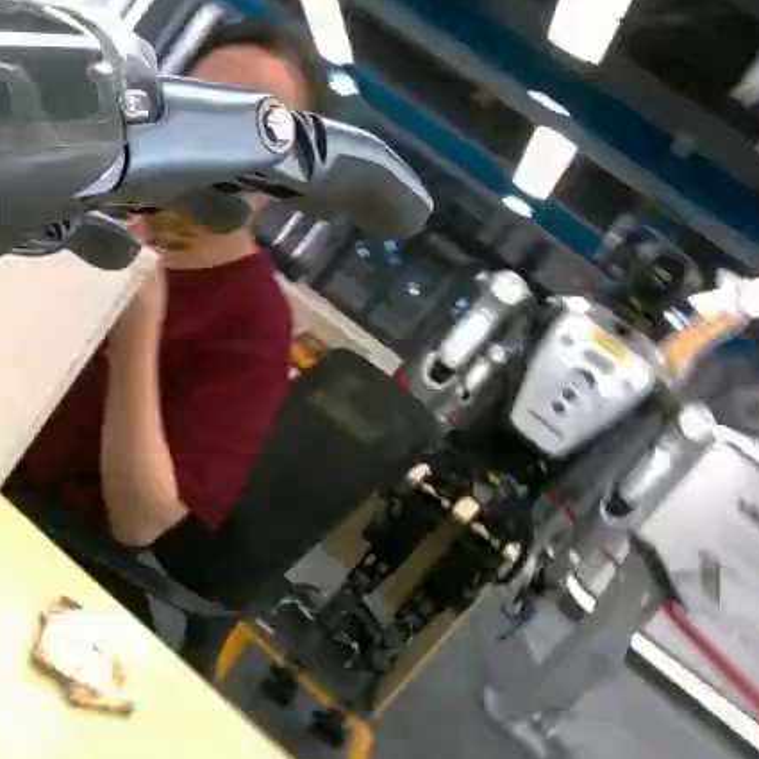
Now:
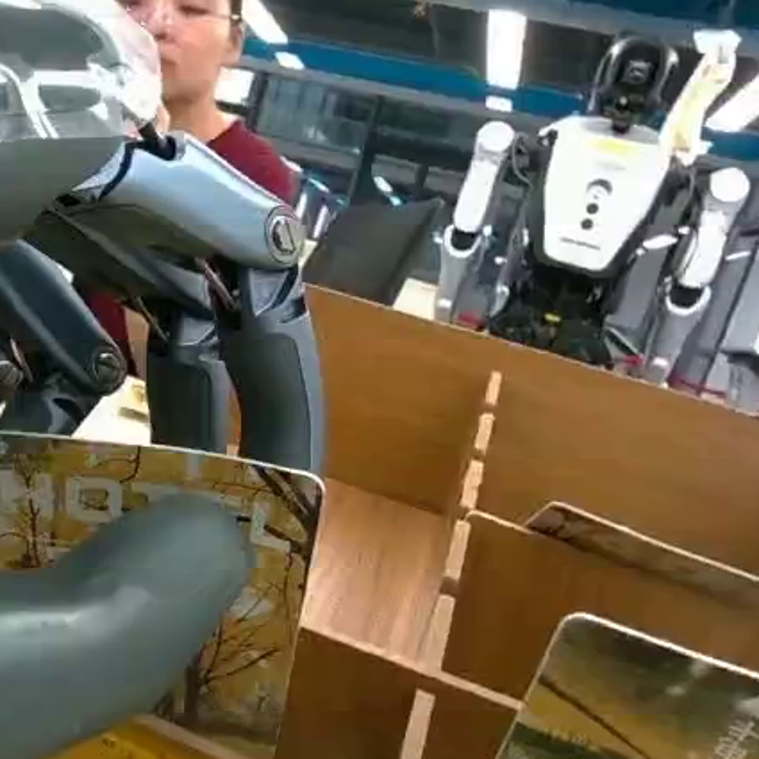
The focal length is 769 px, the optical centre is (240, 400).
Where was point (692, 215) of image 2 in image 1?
[653, 438]
